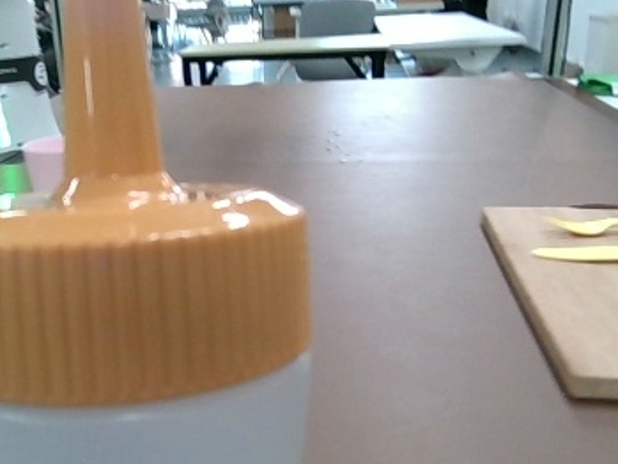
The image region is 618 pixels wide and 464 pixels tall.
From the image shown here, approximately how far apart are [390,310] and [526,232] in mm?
186

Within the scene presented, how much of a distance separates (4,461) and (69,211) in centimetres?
3.2

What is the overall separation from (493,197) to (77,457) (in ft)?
2.569

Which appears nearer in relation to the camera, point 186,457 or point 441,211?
point 186,457

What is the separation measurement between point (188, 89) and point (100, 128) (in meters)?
1.639

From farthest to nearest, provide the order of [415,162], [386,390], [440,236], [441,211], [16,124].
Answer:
[16,124], [415,162], [441,211], [440,236], [386,390]

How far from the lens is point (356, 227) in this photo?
0.728 m

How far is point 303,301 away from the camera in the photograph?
103mm

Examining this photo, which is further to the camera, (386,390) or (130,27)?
(386,390)

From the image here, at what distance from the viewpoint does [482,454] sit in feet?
1.252

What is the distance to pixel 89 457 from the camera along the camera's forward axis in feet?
0.264

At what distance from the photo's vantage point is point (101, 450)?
8.0 cm

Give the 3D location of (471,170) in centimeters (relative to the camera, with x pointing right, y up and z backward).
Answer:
(20.9, 7.8, -93.5)

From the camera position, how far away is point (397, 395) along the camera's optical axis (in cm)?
43.3

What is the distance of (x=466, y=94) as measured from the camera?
1505 millimetres

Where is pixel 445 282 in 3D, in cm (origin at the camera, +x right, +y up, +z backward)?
(11.3, -4.3, -59.5)

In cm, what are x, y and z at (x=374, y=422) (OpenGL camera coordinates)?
(3.8, -11.2, -40.5)

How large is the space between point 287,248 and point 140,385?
0.028 metres

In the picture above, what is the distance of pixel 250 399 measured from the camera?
9.1 cm

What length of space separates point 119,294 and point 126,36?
0.037 metres

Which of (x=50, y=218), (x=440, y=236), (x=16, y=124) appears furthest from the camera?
(x=16, y=124)

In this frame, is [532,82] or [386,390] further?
[532,82]

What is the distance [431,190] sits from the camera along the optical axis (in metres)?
0.850
